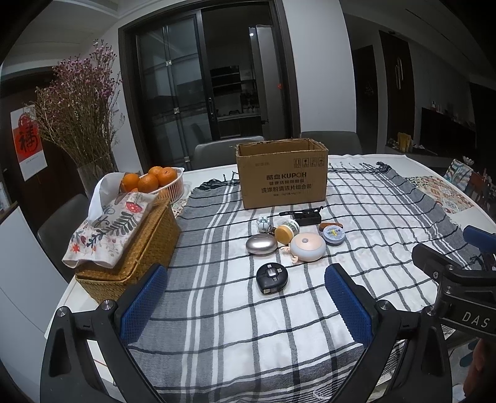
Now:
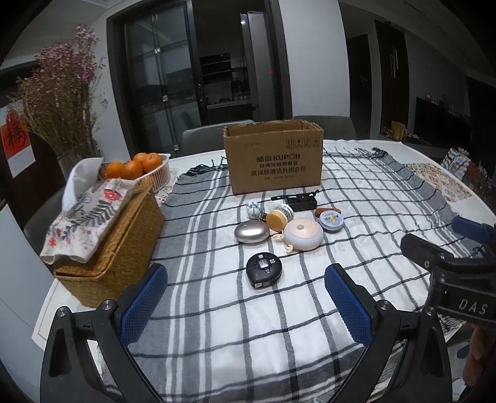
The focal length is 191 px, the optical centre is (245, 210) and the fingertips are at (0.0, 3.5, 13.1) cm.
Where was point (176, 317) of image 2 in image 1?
[192, 319]
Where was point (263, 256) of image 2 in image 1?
[271, 266]
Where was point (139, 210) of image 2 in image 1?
[159, 222]
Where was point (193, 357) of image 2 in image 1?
[207, 353]
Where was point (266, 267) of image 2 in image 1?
[273, 276]
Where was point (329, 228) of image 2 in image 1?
[331, 241]
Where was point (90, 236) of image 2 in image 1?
[115, 244]
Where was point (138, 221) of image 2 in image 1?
[158, 232]
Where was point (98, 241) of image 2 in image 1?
[122, 249]
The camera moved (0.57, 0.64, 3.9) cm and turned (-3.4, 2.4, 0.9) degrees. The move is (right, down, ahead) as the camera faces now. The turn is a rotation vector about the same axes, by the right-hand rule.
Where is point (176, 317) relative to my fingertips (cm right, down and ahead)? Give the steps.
In image 1: (192, 319)
Lens distortion: too large to triangulate
Depth ≈ 23.0 cm
Right of the camera ≈ -9.9 cm
Down from the camera ≈ 15.4 cm
Offset = (right, down, depth) − fingertips = (-9.9, 15.4, 23.0) − (0.0, 3.5, 13.1) = (-9.9, 11.9, 9.9) cm
Would closing now pinch that exact spot? no
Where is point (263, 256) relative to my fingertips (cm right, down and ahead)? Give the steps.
In image 1: (271, 266)
Lens distortion: small
With the camera's turn undone = (271, 266) rotated by (3.4, -2.4, -0.9) degrees = (263, 253)
Disparity in y = 253 − 256 = -3 px, too small to triangulate
Depth ≈ 28.0 cm
Right of the camera = (x − centre x) × depth ÷ focal length = (263 − 245) × 28.0 ÷ 191 = 2.6 cm
Down from the camera = (y − centre y) × depth ÷ focal length = (256 − 210) × 28.0 ÷ 191 = 6.7 cm
Offset = (right, down, depth) − fingertips = (2.6, 6.7, 28.0) − (0.0, 3.5, 13.1) = (2.6, 3.2, 14.9) cm
Would closing now pinch that exact spot? no
